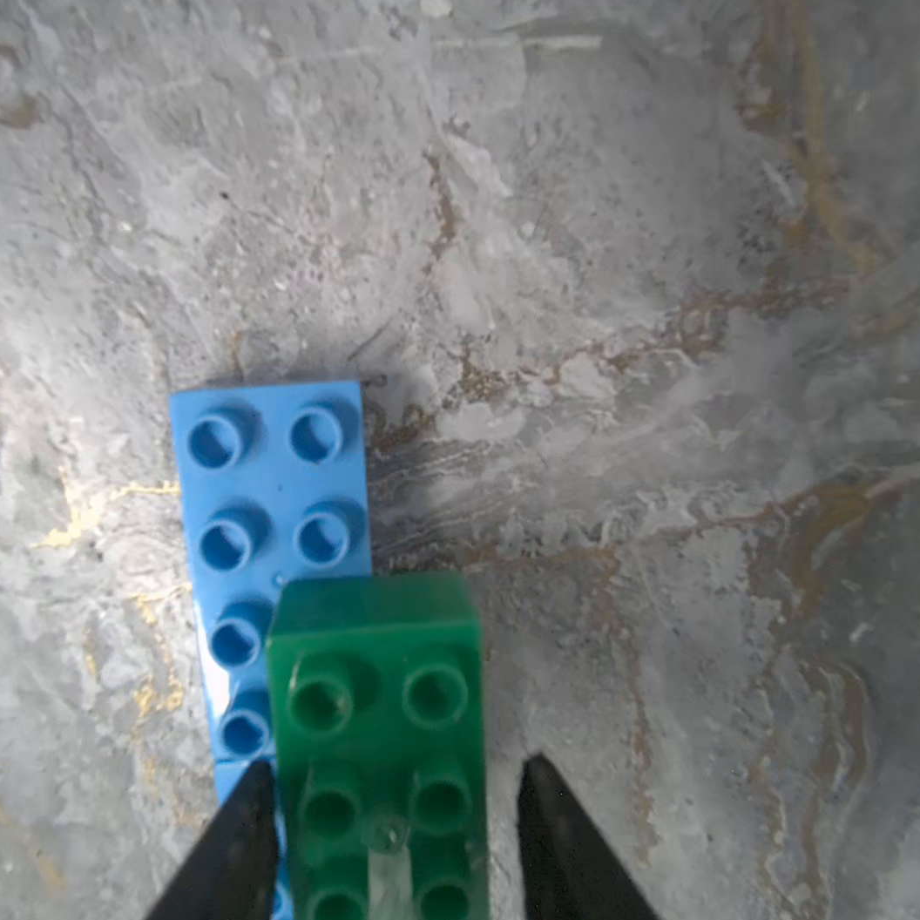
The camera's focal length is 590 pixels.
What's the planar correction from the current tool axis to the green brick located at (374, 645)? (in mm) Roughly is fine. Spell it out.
Left: five millimetres, then up: twenty-nine millimetres.

